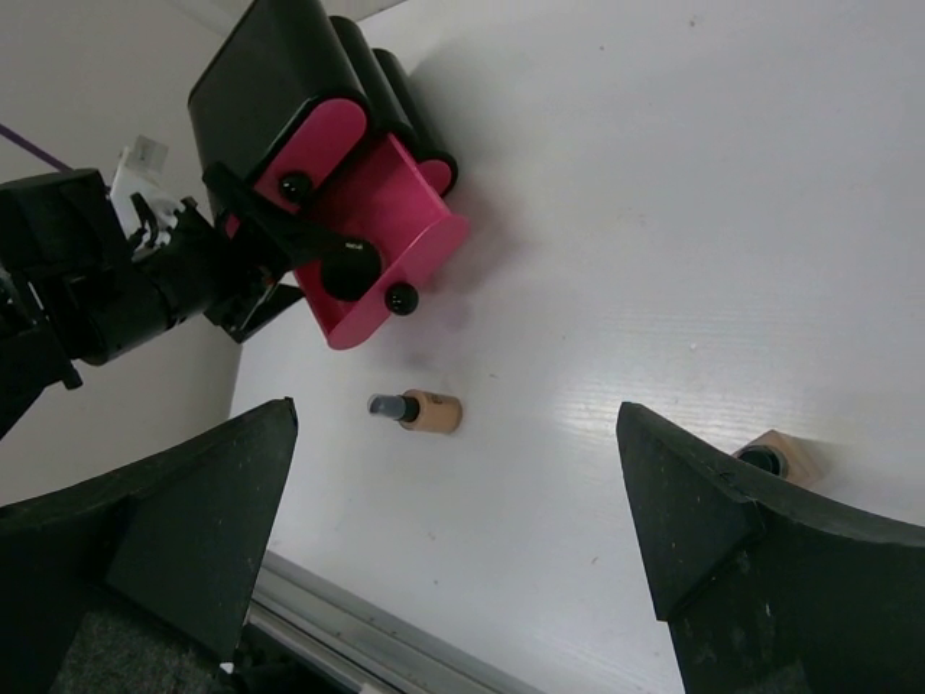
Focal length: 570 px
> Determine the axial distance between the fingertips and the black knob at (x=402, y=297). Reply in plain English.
Moving straight along its axis, the tool tip reaches the level of the black knob at (x=402, y=297) after 10.5 inches.
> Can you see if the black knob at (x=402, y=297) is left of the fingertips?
Yes
